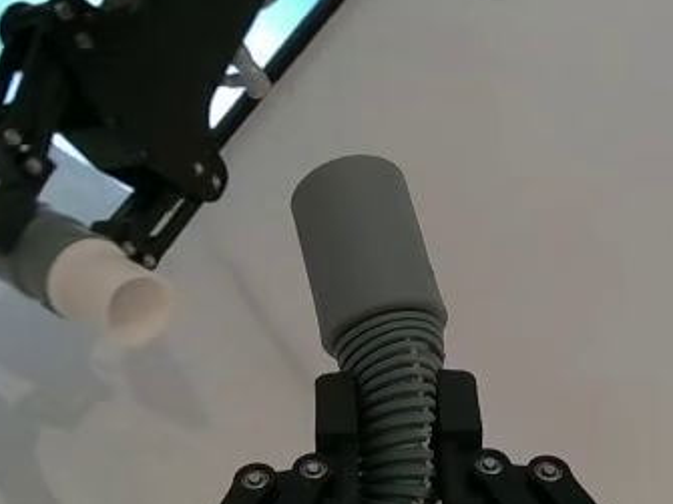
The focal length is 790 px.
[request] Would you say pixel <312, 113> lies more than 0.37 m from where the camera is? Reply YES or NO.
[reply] YES
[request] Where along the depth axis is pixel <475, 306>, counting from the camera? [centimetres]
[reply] 64.0 cm
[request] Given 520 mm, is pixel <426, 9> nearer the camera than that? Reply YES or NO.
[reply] NO
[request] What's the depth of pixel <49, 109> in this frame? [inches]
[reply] 10.7 in
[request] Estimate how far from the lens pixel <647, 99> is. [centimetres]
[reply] 61.9 cm
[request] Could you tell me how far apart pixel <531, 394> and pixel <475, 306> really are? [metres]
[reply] 0.093 m
